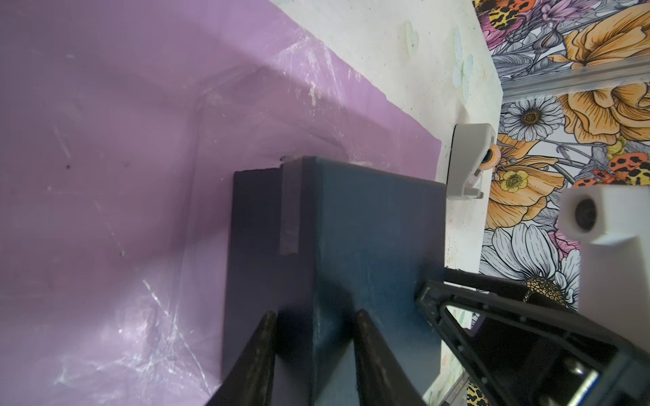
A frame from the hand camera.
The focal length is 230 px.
### Estimate the camera's range to the spot at pixel x=193, y=214. Answer in a sentence.
Looking through the camera, the spot at pixel x=193, y=214 is about 4.9 inches away.

### Find the distance between the spot at pixel x=312, y=337 and the camera. Answer in a sentence.
The photo places the spot at pixel x=312, y=337 at a depth of 3.1 inches.

### Looking at this photo, is the spot at pixel x=580, y=50 or the spot at pixel x=173, y=57 farther from where the picture was taken? Answer in a sentence.
Of the spot at pixel x=580, y=50 and the spot at pixel x=173, y=57, the one farther from the camera is the spot at pixel x=580, y=50.

### Depth of the spot at pixel x=108, y=259 from the viewer? Tell me briefly.
The spot at pixel x=108, y=259 sits 4.0 inches from the camera.

### need distance the spot at pixel x=580, y=50 to the spot at pixel x=115, y=389
Answer in a sentence.
The segment joining the spot at pixel x=580, y=50 and the spot at pixel x=115, y=389 has a length of 34.6 inches.

### the depth at the spot at pixel x=115, y=389? Answer in a sentence.
The distance from the camera to the spot at pixel x=115, y=389 comes out to 4.3 inches.

### Calculate the distance from the spot at pixel x=144, y=337 to the spot at pixel x=108, y=259. Answer in a sentence.
Taking depth into account, the spot at pixel x=144, y=337 and the spot at pixel x=108, y=259 are 1.6 inches apart.

